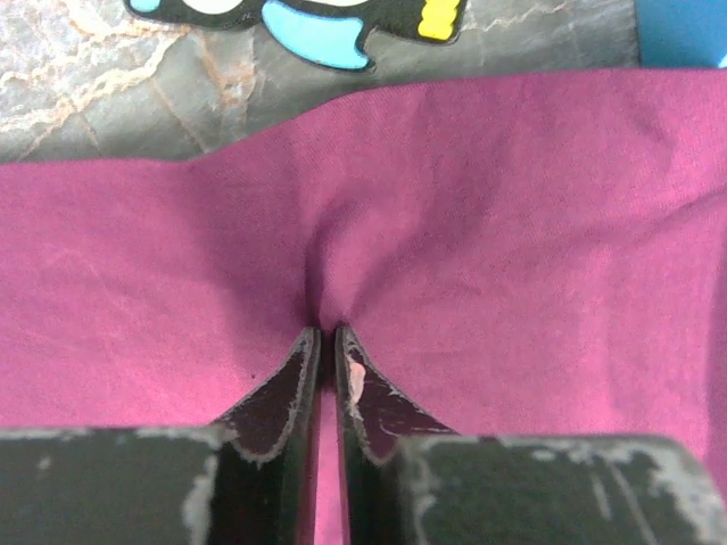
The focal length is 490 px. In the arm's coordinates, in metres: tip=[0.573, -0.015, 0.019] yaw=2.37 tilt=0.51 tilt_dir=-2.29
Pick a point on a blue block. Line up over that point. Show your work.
Blue block: at (699, 33)
Where the gripper would land: (326, 336)
Error right in the image ≈ 0.082 m
Error up in the image ≈ 0.082 m
Image right, in the arm's axes = (cos(yaw), sin(yaw)) = (cos(2.37), sin(2.37)) = (-0.717, 0.697)
Image up, in the arm's axes = (-sin(yaw), cos(yaw)) = (-0.697, -0.717)
Move = error right × image right + error up × image up = 0.082 × (-0.717, 0.697) + 0.082 × (-0.697, -0.717) = (-0.116, -0.002) m
Goal = tip + move = (0.573, -0.015) + (-0.116, -0.002) = (0.457, -0.017) m
Distance to move = √((-0.116)² + (-0.002)²) = 0.116 m
Lined up before moving (within 0.02 m)? 0.116 ≥ 0.02, so no
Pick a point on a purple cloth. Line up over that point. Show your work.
Purple cloth: at (540, 224)
Where the gripper would land: (326, 336)
Error right in the image ≈ 0.059 m
Error up in the image ≈ 0.035 m
Image right, in the arm's axes = (cos(yaw), sin(yaw)) = (cos(2.37), sin(2.37)) = (-0.717, 0.697)
Image up, in the arm's axes = (-sin(yaw), cos(yaw)) = (-0.697, -0.717)
Move = error right × image right + error up × image up = 0.059 × (-0.717, 0.697) + 0.035 × (-0.697, -0.717) = (-0.067, 0.016) m
Goal = tip + move = (0.573, -0.015) + (-0.067, 0.016) = (0.506, 0.001) m
Distance to move = √((-0.067)² + 0.016²) = 0.069 m
Lined up before moving (within 0.02 m)? 0.069 ≥ 0.02, so no
